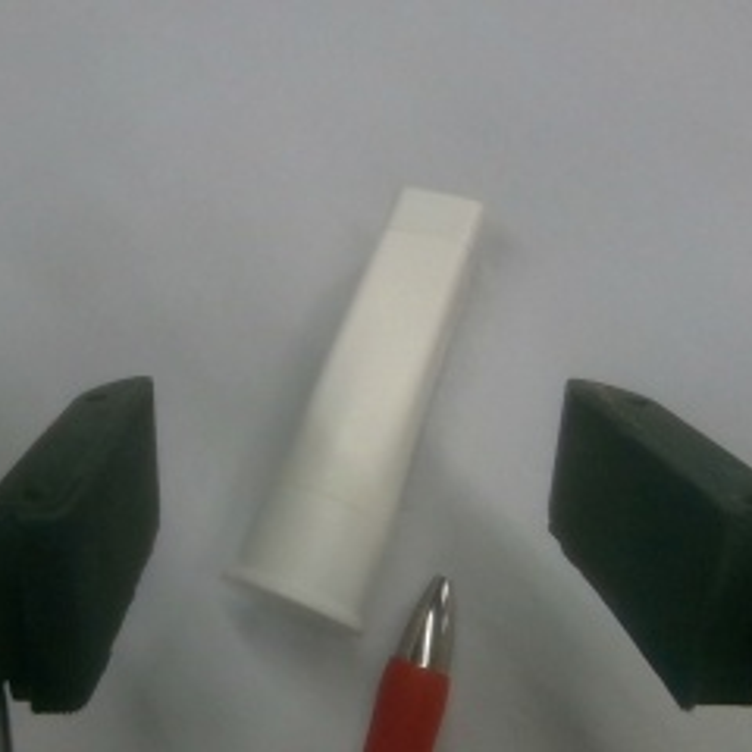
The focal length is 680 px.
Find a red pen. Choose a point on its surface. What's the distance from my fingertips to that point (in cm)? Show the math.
Where the fingertips would meet: pixel (347, 415), depth ≈ 11.2 cm
Red pen: pixel (408, 684), depth ≈ 11.6 cm
Forward = object depth − fingertip depth = 11.6 − 11.2 = 0.4 cm
Right of the fingertips ≈ 1.1 cm
Down from the fingertips ≈ 4.6 cm
Straight-line distance = √(forward² + right² + down²) = √(0.4² + 1.1² + 4.6²) = 4.7 cm
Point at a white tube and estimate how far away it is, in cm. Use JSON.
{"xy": [368, 415], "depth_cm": 12.6}
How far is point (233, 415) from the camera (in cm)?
15.2
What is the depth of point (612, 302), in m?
0.149
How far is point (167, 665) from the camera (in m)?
0.132
